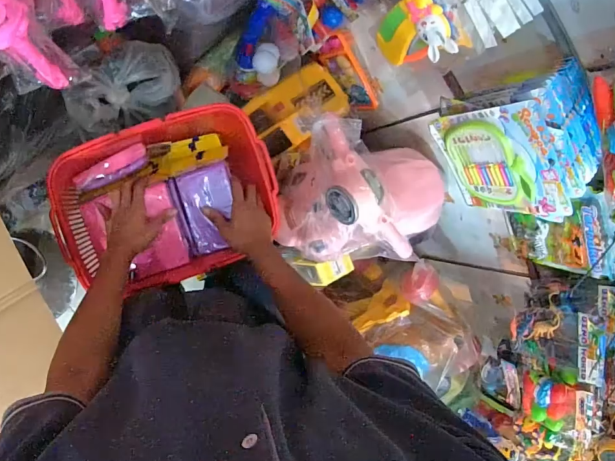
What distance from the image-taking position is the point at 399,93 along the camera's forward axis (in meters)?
1.221

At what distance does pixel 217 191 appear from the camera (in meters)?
0.726

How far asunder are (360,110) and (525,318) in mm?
843

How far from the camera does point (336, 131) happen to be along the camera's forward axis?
0.851 meters

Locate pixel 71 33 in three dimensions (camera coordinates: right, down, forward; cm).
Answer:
(-69.8, -65.2, 98.5)

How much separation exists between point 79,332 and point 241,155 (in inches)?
17.98

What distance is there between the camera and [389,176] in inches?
41.65

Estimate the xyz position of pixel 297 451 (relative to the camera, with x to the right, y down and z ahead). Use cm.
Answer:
(0.0, 14.8, 24.0)

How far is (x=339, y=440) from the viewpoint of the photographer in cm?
25.8

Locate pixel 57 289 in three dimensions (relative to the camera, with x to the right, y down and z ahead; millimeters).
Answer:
(-945, 222, 1286)

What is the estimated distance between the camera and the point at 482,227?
1.308m

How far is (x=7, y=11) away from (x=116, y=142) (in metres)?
0.338

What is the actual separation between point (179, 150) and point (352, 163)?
376 millimetres

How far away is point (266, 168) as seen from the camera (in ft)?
2.474

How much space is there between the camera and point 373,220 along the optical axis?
0.840 meters

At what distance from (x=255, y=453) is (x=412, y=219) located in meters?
0.918

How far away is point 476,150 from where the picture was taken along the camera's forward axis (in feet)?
2.377
